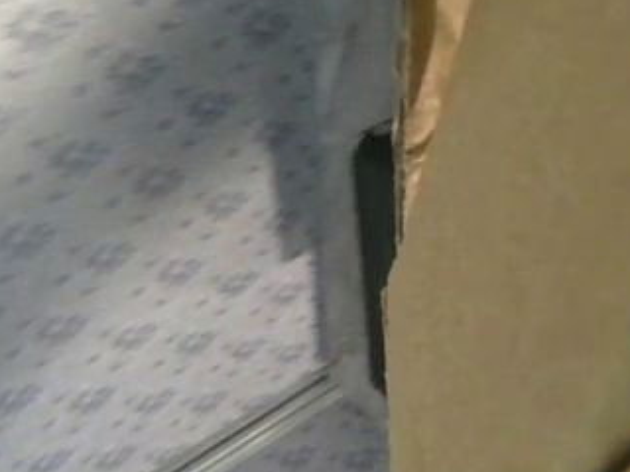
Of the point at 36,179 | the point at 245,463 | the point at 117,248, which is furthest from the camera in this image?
the point at 245,463

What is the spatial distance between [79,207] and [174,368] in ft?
0.875

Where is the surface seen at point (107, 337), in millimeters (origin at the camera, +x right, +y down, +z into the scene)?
(-212, 106, 817)

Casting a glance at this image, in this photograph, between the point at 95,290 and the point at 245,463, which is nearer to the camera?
the point at 95,290

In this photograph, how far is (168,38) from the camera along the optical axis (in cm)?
67.9

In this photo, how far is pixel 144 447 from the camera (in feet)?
3.128

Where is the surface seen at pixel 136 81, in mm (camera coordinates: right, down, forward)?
(-148, -129, 684)

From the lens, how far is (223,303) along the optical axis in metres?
0.902

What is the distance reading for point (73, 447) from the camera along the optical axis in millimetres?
874

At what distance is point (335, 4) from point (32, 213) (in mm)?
315

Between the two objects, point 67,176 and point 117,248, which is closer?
point 67,176

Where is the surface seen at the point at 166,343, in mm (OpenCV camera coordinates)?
(-164, 121, 876)

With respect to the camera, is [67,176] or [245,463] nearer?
[67,176]

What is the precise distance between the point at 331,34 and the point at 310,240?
29.4cm

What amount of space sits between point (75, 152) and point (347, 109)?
24.2 centimetres

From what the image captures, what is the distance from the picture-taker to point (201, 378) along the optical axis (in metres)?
0.948

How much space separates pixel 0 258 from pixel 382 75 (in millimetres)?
364

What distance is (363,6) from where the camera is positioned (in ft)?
2.134

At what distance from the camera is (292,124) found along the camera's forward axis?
815mm

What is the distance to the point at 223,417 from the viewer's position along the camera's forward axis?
1.020 m

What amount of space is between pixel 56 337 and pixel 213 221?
0.627 feet

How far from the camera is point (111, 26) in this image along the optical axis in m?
0.644

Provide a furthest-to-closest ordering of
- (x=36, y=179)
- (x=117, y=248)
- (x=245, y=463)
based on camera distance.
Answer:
1. (x=245, y=463)
2. (x=117, y=248)
3. (x=36, y=179)
